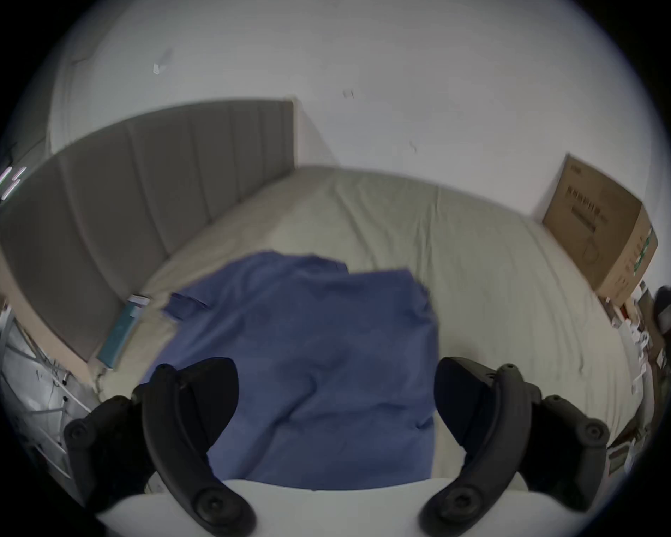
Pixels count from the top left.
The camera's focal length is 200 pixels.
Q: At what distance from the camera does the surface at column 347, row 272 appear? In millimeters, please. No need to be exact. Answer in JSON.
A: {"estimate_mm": 336}
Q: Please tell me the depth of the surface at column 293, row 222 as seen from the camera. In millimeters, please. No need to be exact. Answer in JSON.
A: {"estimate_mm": 455}
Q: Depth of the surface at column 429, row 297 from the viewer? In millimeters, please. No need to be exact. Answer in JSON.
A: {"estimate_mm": 309}
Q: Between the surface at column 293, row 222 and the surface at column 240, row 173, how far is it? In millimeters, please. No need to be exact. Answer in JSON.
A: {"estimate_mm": 303}
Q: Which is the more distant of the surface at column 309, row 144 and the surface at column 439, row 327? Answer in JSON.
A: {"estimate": "surface at column 309, row 144"}
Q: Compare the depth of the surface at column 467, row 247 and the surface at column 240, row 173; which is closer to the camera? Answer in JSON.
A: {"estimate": "surface at column 467, row 247"}
